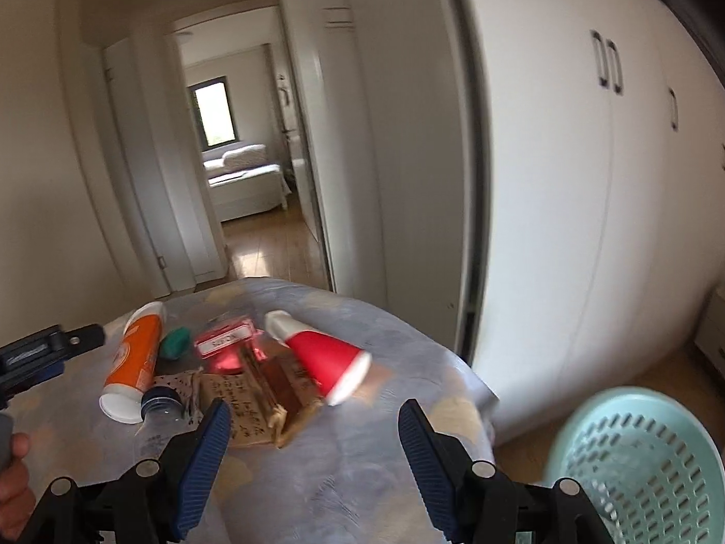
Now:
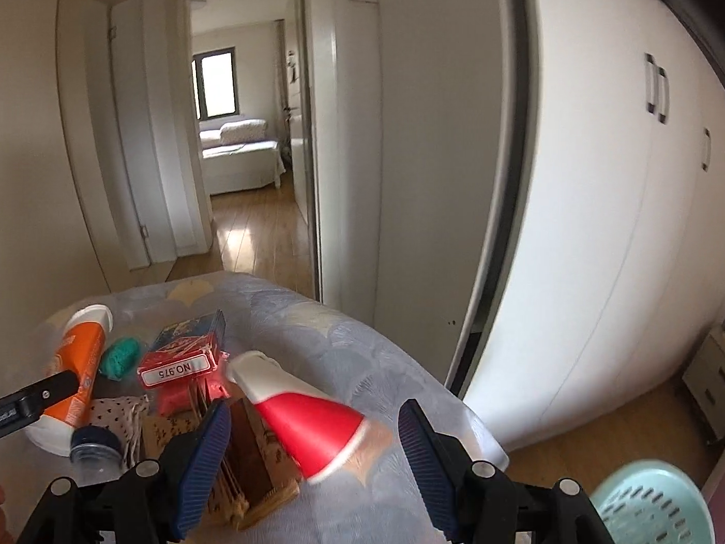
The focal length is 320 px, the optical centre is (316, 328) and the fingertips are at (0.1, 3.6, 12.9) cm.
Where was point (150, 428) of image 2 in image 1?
[208, 381]
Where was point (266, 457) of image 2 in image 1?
[296, 388]
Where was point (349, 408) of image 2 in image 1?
[353, 345]
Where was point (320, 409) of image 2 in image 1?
[330, 340]
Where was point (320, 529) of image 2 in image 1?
[340, 440]
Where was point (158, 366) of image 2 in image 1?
[211, 338]
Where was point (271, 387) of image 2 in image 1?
[296, 329]
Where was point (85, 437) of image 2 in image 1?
[153, 395]
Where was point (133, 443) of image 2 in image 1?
[193, 397]
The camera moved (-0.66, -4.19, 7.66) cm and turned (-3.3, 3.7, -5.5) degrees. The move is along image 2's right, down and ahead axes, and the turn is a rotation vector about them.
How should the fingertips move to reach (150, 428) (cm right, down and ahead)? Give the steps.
In image 1: (208, 381)
Lens distortion: too large to triangulate
Depth by eye ~ 17.6 cm
Right of the camera ~ -10.5 cm
Down from the camera ~ 6.4 cm
From the fingertips = (right, down, depth) - fingertips = (-10.5, 6.4, 17.6) - (0.1, 3.6, 12.9) = (-10.6, 2.8, 4.7) cm
Would closing now pinch that exact spot? no
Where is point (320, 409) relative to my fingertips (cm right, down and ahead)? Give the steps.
In image 1: (330, 340)
Lens distortion: small
Corrected for the turn = (330, 340) rotated by (3.3, -3.7, 5.5) degrees = (309, 322)
Shift in y = 322 - 409 = -87 px
Pixels from centre = 322 - 328 = -6 px
Depth = (focal length * move down - pixels from centre * move ahead) / shift = (320 * (-4.19) - (-6) * 7.66) / (-87) = (-1340.8 - (-45.96)) / (-87) = -1294.84 / (-87) = 14.9 cm
Right of the camera = (x - centre x) * depth / focal length = (320 - 316) * 14.9 / 320 = 0.2 cm
Down from the camera = (y - centre y) * depth / focal length = (409 - 328) * 14.9 / 320 = 3.8 cm
From the fingertips = (right, down, depth) - fingertips = (0.2, 3.8, 14.9) - (0.1, 3.6, 12.9) = (0.1, 0.2, 2.0) cm
Would closing now pinch that exact spot? no
